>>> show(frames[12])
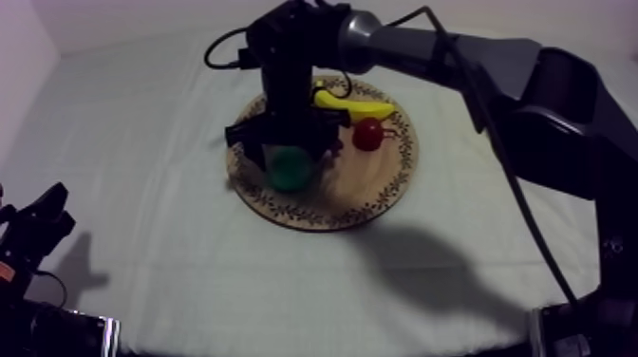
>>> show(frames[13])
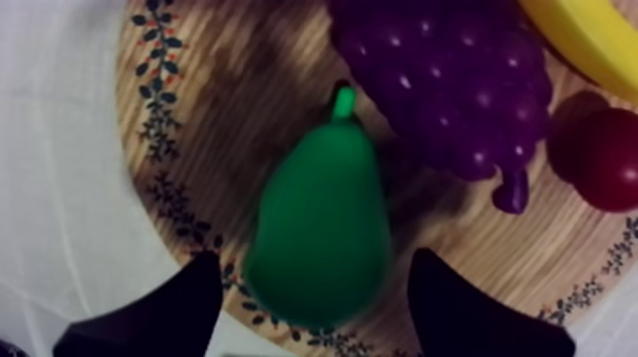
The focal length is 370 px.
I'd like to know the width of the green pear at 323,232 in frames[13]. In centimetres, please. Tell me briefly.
Roughly 4.7 cm.
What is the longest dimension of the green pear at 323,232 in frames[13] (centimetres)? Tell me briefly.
8.0 cm or so.
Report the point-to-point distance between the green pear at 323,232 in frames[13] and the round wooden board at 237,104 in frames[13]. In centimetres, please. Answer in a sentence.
It's about 7.3 cm.
